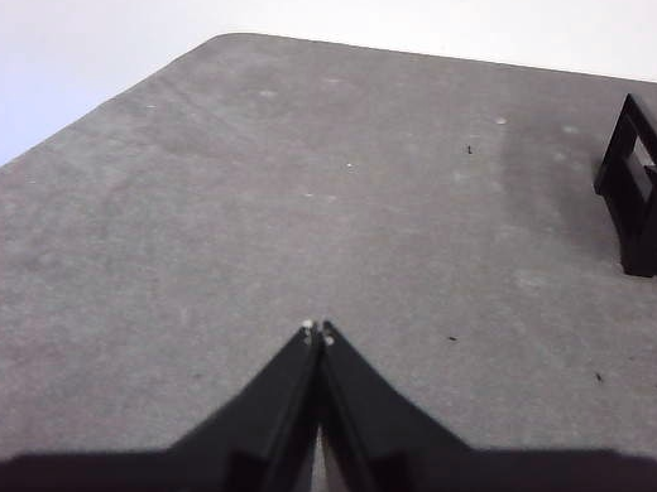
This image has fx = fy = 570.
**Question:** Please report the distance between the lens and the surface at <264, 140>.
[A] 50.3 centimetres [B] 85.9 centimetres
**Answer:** [A]

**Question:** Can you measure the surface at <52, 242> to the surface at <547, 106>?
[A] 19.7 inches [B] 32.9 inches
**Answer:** [A]

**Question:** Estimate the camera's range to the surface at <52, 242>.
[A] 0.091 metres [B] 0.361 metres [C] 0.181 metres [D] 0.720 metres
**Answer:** [B]

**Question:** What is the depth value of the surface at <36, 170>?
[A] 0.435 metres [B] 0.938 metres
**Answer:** [A]

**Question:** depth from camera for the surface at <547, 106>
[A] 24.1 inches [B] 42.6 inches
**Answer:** [A]

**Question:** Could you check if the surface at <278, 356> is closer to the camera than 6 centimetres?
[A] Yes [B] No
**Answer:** [B]

